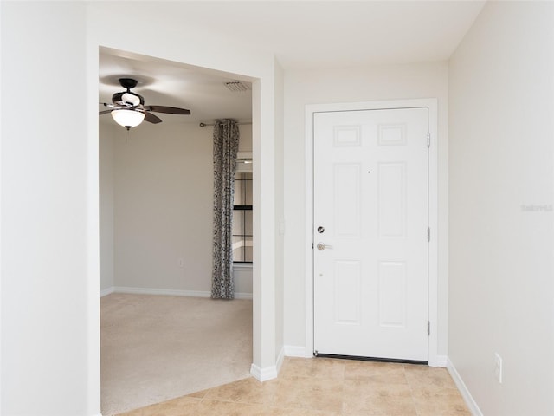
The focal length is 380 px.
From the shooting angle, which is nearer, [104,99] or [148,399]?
[148,399]

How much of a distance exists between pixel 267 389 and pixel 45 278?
1.61 meters

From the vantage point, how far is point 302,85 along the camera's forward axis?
3.20 metres

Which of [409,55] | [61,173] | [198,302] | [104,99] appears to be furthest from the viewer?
[198,302]

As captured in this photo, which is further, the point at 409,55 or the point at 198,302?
the point at 198,302

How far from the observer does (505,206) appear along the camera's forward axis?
185cm

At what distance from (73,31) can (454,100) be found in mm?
2524

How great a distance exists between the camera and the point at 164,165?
555 cm

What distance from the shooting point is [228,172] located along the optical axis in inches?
205

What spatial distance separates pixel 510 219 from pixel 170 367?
2.62 m

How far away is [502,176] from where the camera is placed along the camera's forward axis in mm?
1892

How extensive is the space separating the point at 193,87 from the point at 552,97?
311cm

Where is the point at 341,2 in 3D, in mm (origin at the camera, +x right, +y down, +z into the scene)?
(363, -1157, 2121)

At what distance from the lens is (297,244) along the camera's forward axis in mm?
3225

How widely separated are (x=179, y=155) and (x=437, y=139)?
3.69 metres

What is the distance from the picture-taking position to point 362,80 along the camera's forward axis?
312cm

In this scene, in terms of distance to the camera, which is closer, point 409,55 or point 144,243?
point 409,55

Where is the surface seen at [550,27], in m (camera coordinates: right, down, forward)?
(1.04, -0.69, 1.44)

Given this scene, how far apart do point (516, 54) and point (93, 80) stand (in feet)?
7.12

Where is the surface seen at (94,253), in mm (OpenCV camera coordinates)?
(-1044, 260, 2160)

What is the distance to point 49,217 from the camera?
1.87 m

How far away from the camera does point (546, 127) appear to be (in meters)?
1.47

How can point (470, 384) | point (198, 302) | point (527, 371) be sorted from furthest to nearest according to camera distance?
point (198, 302), point (470, 384), point (527, 371)
